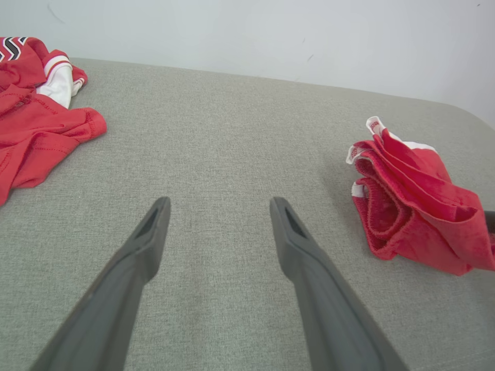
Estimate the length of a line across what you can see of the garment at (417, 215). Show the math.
Real span ~ 15.1 cm
Opposite edges: (353, 146), (468, 271)
Apparent span = sqrt((468 - 353)**2 + (271 - 146)**2) = 170 px
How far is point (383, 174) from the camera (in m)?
0.223
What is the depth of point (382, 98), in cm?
49.6
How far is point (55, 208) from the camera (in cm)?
21.3
